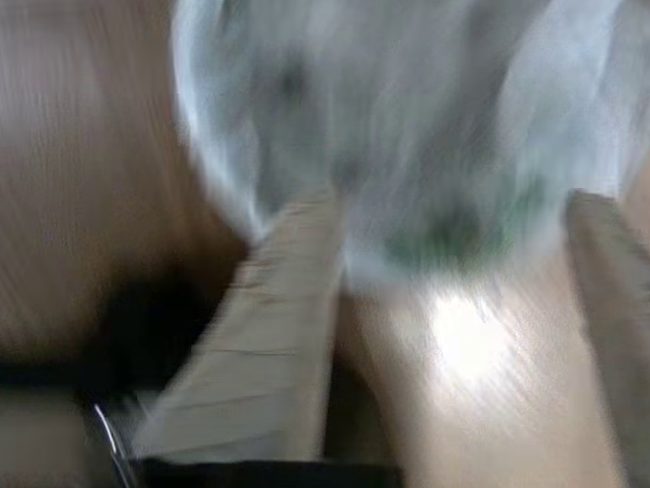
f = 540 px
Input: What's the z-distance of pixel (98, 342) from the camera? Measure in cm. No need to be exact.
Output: About 54cm
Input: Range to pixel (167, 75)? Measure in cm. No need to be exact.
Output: About 57cm
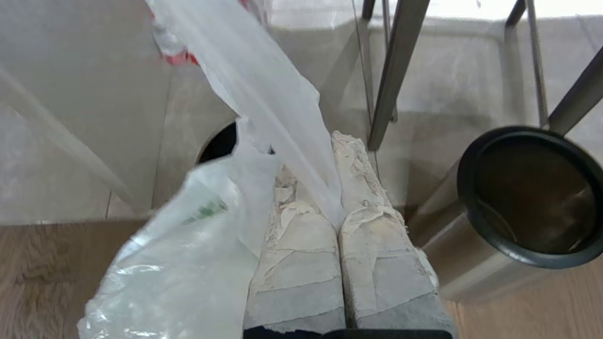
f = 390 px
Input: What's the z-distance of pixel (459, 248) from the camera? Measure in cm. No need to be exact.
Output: About 58cm
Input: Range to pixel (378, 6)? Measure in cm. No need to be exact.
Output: About 110cm
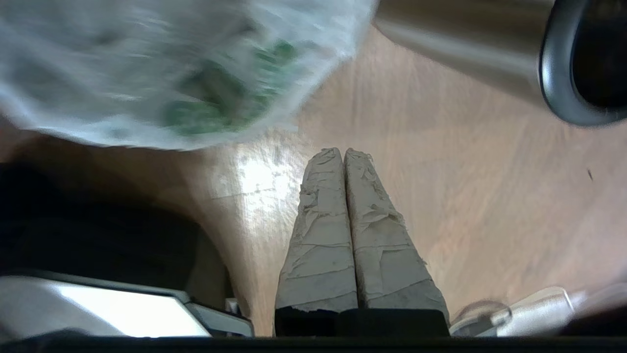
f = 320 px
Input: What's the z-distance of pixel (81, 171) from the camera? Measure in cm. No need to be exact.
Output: About 49cm
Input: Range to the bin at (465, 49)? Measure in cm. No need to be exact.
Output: About 31cm
